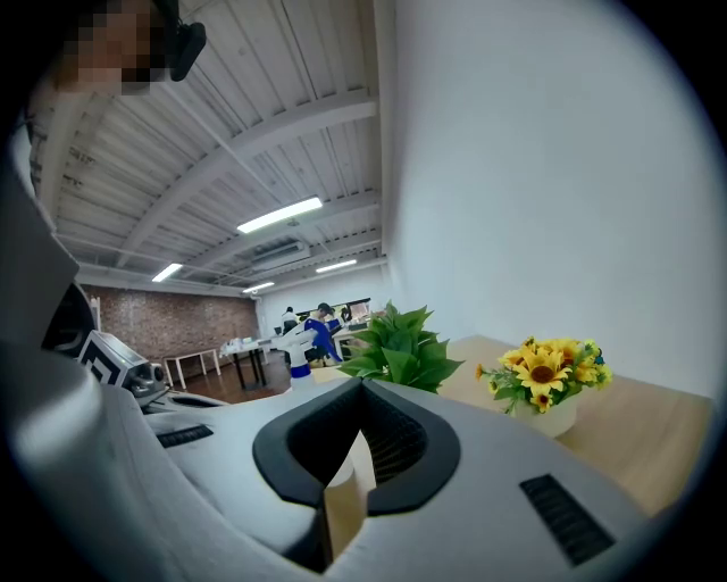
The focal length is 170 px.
- Depth check: which is nearer the camera, the spot at pixel column 374, row 175 or the spot at pixel column 347, row 259?
= spot at pixel column 374, row 175
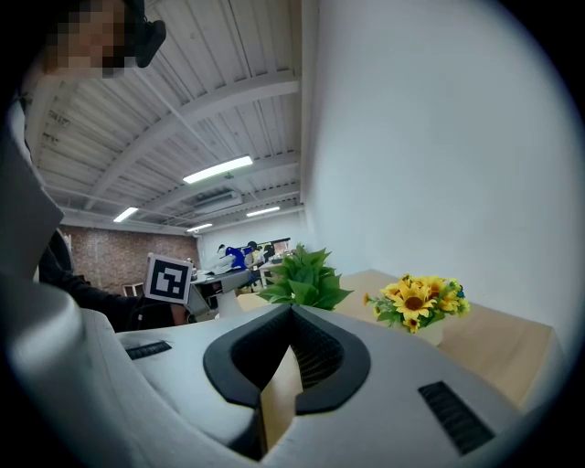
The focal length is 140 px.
- Depth check: which is nearer the camera, the spot at pixel column 297, row 206 or the spot at pixel column 297, row 144?
= spot at pixel column 297, row 144
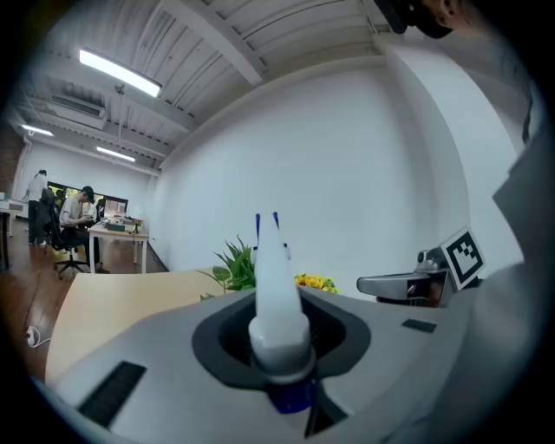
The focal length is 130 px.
- Depth check: which is nearer the camera, the spot at pixel column 316, row 142 or the spot at pixel column 162, row 216?
= spot at pixel column 316, row 142
